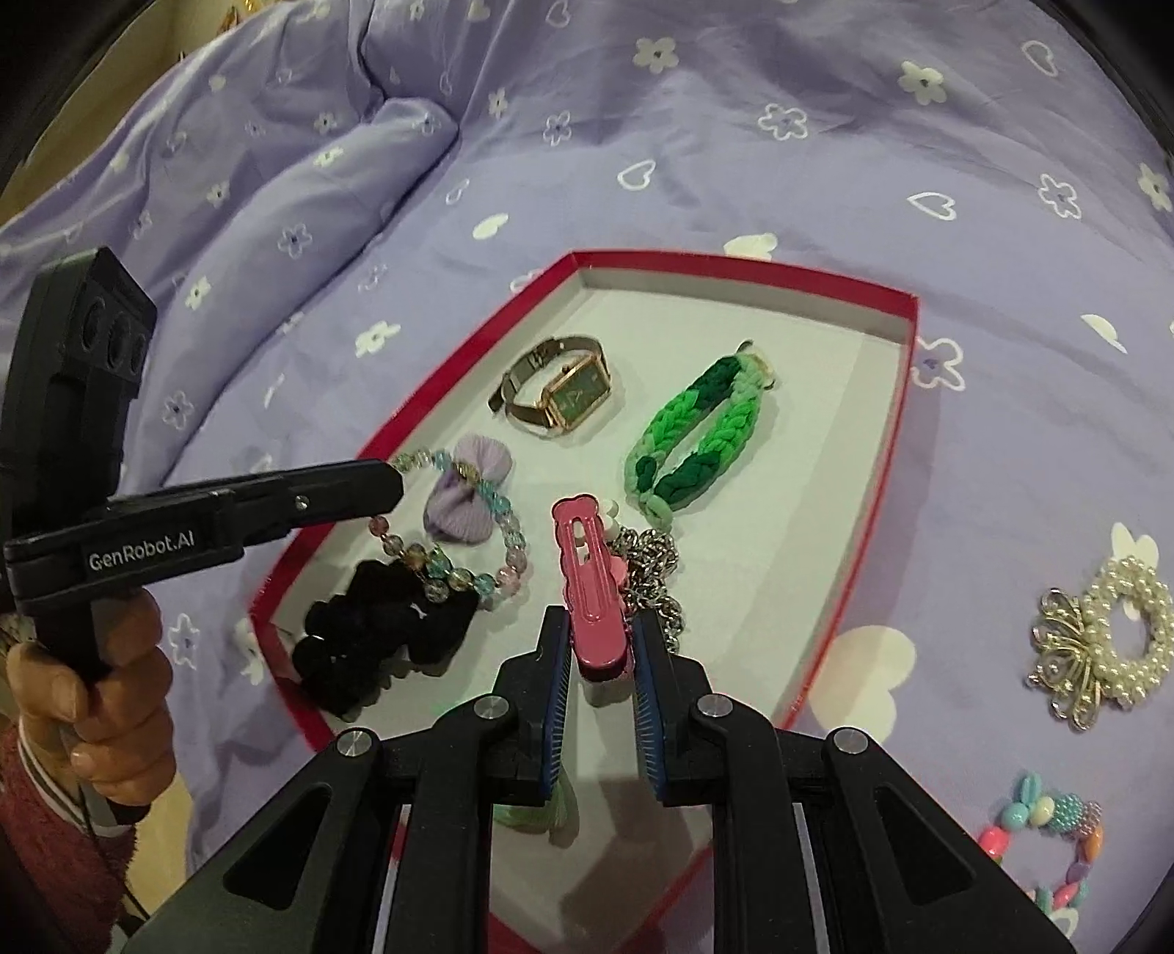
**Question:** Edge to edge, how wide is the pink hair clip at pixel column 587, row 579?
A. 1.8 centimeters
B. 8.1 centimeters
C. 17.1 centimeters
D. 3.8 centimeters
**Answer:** A

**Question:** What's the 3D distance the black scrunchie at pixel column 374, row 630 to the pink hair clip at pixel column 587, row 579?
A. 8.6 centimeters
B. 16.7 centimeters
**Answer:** A

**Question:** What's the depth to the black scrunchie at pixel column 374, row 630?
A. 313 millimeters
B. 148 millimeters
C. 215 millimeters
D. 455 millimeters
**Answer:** B

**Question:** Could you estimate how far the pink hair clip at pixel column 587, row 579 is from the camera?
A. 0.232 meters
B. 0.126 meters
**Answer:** B

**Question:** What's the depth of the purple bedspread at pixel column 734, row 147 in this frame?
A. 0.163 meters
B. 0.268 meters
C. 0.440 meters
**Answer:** B

